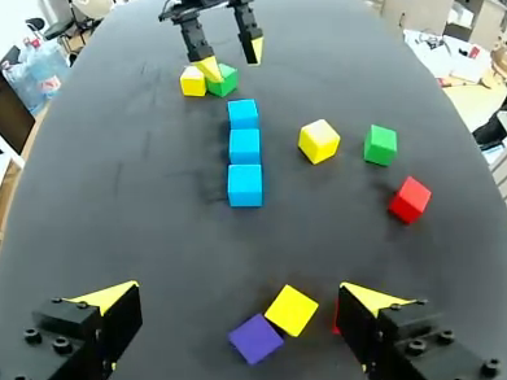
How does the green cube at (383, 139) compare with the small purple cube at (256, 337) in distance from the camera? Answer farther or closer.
farther
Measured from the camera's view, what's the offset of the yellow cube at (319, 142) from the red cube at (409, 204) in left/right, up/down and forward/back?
left by 3.2 in, up by 2.4 in and forward by 1.5 in
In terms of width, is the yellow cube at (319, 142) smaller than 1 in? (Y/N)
N
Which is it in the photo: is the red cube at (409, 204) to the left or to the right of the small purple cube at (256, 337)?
right
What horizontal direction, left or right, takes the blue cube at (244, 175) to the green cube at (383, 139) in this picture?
right
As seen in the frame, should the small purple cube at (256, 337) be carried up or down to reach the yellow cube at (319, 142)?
up
